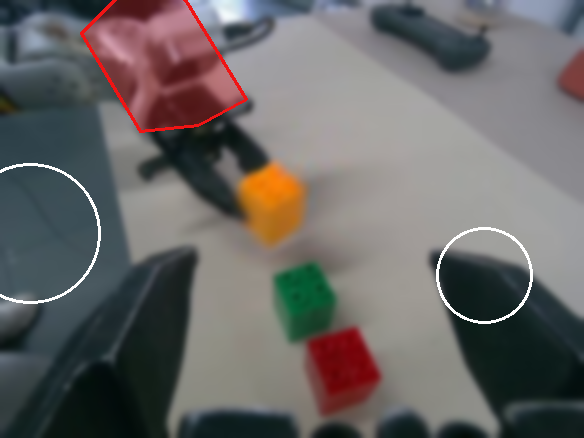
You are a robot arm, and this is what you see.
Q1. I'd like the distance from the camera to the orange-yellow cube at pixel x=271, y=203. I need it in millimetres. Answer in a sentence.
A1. The camera sees the orange-yellow cube at pixel x=271, y=203 at a depth of 223 mm.

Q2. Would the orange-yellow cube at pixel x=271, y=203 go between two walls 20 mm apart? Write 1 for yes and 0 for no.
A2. 0

